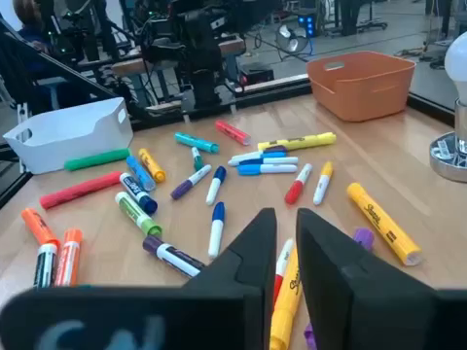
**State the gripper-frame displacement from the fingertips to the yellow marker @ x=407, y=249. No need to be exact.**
119mm right / 99mm down / 135mm forward

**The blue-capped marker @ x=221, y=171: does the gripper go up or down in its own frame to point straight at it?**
down

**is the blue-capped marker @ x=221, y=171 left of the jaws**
yes

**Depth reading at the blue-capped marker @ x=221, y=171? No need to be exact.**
about 449mm

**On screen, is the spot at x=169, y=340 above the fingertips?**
no

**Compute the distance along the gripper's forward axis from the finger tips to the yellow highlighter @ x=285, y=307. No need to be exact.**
about 98mm

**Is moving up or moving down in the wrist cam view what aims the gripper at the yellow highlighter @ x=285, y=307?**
down

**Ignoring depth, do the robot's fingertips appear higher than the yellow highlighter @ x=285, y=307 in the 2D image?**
yes

